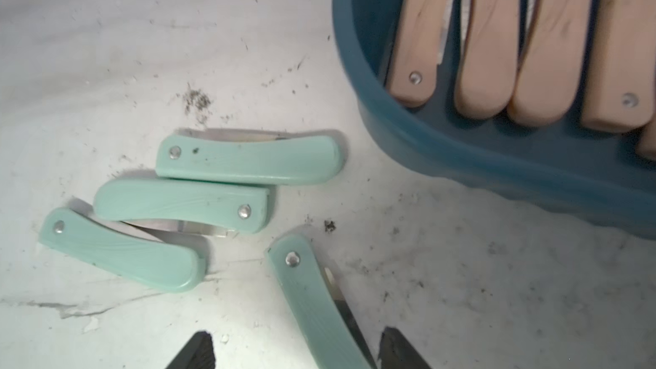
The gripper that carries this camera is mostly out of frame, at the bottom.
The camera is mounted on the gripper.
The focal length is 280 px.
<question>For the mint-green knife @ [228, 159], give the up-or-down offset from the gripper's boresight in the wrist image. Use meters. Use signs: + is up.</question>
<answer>0.035</answer>
